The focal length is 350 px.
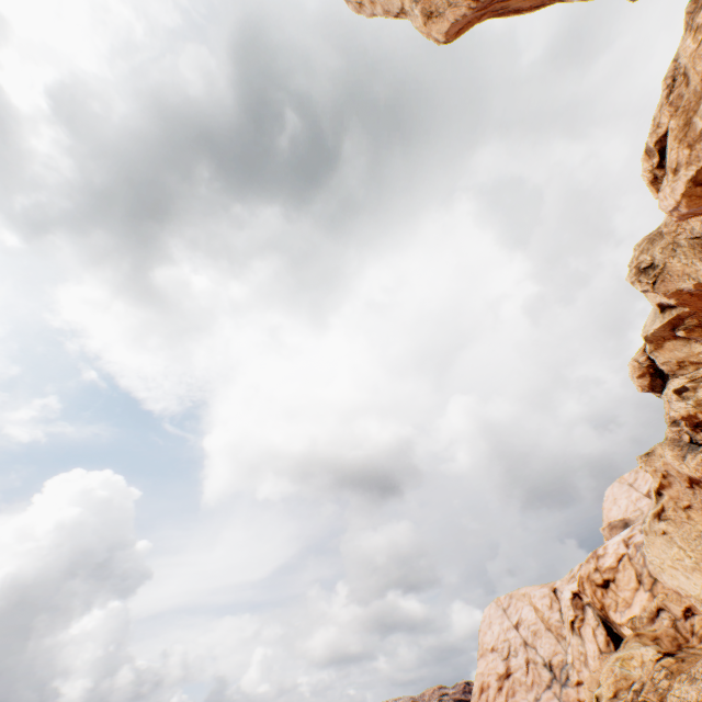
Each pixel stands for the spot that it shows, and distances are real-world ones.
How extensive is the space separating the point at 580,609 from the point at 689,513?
1426 inches

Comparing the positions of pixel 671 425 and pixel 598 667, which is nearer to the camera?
pixel 671 425

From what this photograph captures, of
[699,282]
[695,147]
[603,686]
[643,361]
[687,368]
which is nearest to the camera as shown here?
[695,147]

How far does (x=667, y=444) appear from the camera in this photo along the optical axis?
1211 inches

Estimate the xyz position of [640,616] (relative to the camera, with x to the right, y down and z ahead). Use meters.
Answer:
(33.01, 30.38, 40.09)

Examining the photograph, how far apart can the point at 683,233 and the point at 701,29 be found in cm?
967

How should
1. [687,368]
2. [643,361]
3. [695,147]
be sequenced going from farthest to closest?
[643,361] → [687,368] → [695,147]

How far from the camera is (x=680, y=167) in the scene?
36.6 feet

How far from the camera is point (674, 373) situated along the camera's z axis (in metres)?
25.0

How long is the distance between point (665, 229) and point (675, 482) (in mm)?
24825

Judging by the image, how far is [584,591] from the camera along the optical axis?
52094 mm

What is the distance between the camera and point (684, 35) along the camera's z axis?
476 inches

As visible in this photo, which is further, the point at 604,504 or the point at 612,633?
the point at 604,504

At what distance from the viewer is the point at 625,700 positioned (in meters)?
31.9

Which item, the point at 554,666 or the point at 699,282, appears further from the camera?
the point at 554,666

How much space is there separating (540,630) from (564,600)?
54.1 ft

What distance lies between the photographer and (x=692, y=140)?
10719 millimetres

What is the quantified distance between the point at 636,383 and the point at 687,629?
2789 centimetres

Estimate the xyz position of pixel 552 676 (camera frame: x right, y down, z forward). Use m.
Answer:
(36.63, 59.18, 63.88)

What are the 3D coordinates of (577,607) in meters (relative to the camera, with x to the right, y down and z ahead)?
(35.79, 40.47, 55.47)

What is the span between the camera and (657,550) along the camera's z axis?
34.4 metres

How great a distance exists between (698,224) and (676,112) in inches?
211

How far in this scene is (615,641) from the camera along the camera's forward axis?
48.7 meters
